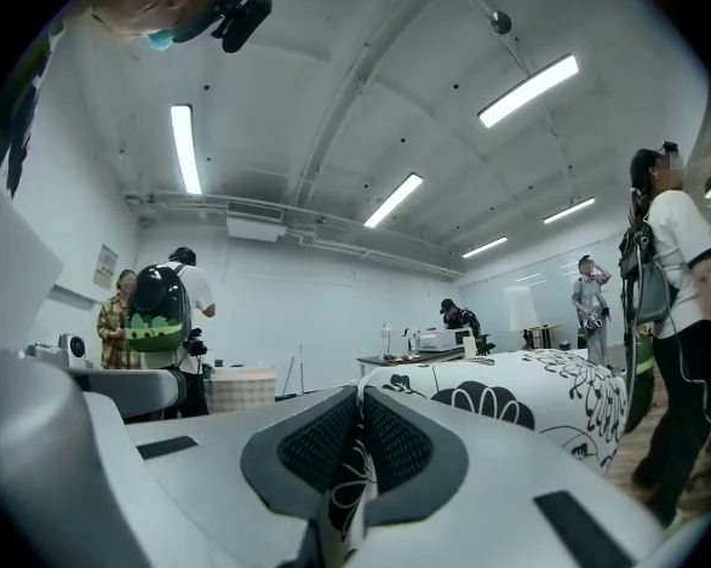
checking depth order, the spot at pixel column 244, row 224 or the spot at pixel column 452, row 233 nearer the camera?
the spot at pixel column 244, row 224
Check: the spot at pixel column 517, row 188 nearer than 1.7 meters to camera?
no
What distance separates the spot at pixel column 498, row 175 from the camera? [m]
around 2.75 meters
Distance from the spot at pixel column 244, row 224 to the spot at pixel column 319, row 148? [m]
around 1.61 meters
Is the separation between the spot at pixel column 378, row 302 and the camera under 1.8 meters?
no
what depth is the spot at pixel column 319, row 148 at
[m]
around 2.20 meters
From this vantage point, how far off is the spot at pixel column 285, row 310? [m]
around 3.10 meters
From the spot at pixel column 378, row 302, how far is the spot at pixel column 285, row 310? [m]
around 2.04 meters
